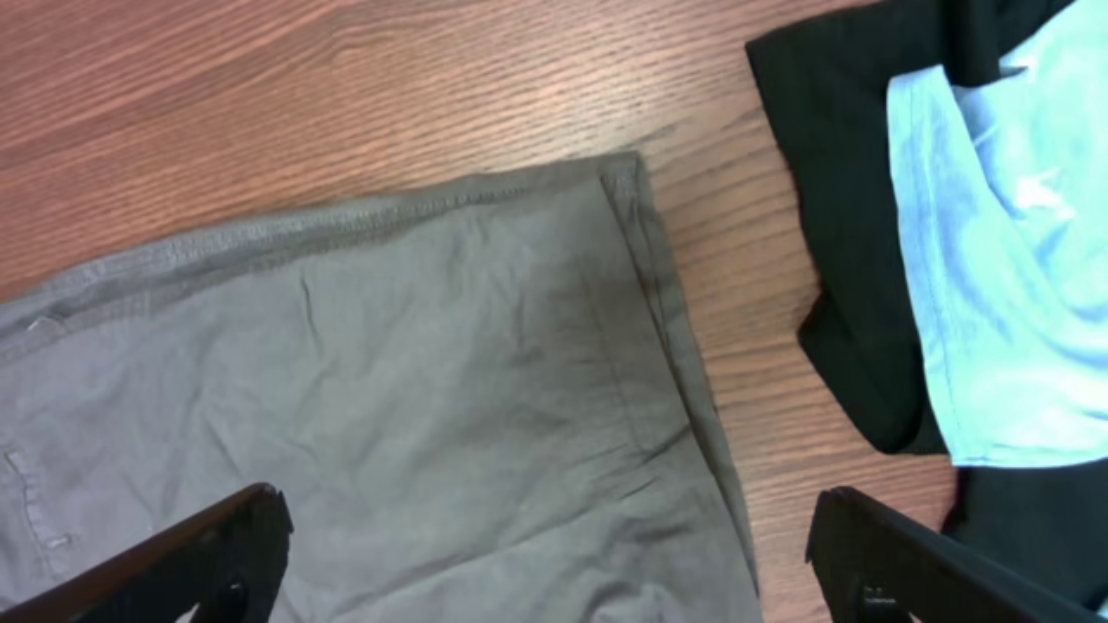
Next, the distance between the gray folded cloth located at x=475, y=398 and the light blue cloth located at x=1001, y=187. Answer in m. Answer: Around 0.272 meters, point to point.
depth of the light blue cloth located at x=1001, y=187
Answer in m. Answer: I'd estimate 0.240 meters.
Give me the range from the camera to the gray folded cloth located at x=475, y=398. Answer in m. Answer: The gray folded cloth located at x=475, y=398 sits about 0.322 meters away.
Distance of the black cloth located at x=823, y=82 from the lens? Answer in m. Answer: Depth: 0.258 meters.
